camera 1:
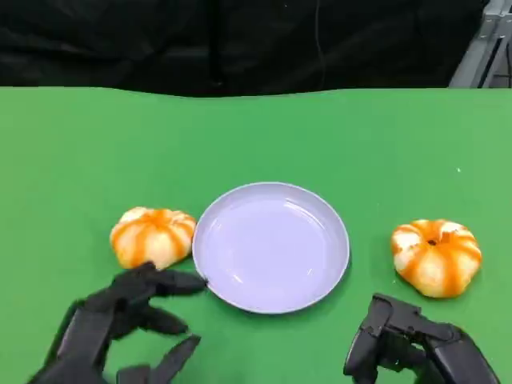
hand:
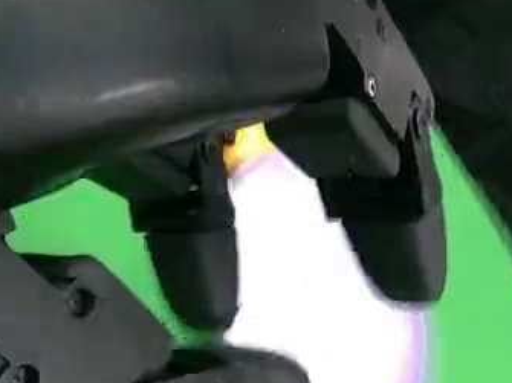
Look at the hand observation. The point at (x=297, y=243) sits 369 mm from the camera.
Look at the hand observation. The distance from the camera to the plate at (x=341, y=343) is 365 mm.
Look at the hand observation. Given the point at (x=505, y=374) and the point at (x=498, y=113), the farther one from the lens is the point at (x=498, y=113).
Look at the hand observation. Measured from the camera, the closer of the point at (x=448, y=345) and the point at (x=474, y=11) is the point at (x=448, y=345).
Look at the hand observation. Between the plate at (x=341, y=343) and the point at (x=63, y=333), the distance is 303 mm.
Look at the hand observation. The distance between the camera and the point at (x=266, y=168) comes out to 364 mm.
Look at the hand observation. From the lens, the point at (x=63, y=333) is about 82 mm away.
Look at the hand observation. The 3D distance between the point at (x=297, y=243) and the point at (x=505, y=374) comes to 288 mm.
